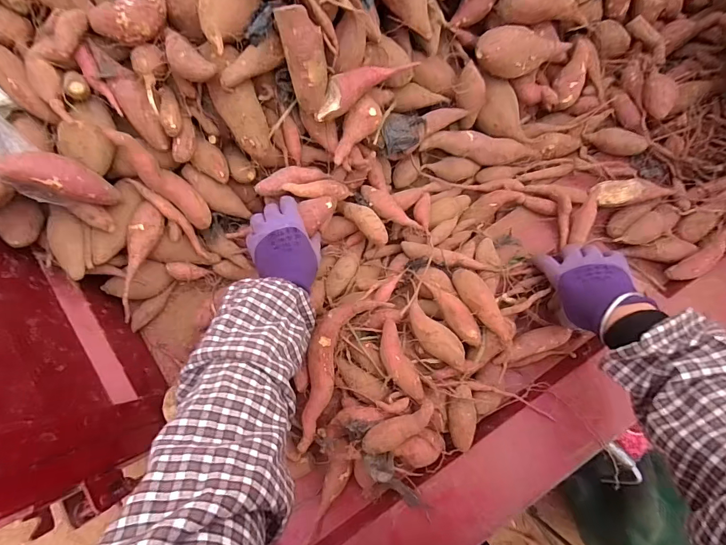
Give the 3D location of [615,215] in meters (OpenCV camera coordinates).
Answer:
(0.391, -0.089, 0.605)

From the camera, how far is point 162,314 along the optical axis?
0.632 meters

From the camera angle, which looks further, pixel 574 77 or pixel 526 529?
pixel 526 529

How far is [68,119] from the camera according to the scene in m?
0.482

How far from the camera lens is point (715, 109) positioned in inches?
24.86

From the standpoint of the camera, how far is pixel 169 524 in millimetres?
217

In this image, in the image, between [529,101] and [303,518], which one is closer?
[303,518]

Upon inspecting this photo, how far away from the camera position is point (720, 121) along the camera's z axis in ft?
2.069

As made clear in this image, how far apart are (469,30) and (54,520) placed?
787mm

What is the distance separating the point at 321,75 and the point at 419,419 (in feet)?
1.498

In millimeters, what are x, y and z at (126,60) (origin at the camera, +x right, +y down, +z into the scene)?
(-318, -285, 520)

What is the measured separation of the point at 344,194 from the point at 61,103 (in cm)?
37.1

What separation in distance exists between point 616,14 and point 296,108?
1.838ft

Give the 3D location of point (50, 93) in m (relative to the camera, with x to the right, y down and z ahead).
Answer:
(-0.385, -0.221, 0.477)

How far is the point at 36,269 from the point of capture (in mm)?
524

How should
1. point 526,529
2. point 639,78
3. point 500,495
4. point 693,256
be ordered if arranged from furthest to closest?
point 526,529 → point 639,78 → point 693,256 → point 500,495

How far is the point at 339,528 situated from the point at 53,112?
2.079 ft

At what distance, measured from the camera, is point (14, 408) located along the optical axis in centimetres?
36.1

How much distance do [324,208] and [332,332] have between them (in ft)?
0.569

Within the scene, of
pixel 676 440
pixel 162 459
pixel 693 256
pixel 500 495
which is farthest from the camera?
pixel 693 256

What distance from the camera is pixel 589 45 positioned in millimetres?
635

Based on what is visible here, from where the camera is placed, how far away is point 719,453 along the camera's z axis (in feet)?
0.959

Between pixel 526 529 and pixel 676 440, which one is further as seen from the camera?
pixel 526 529
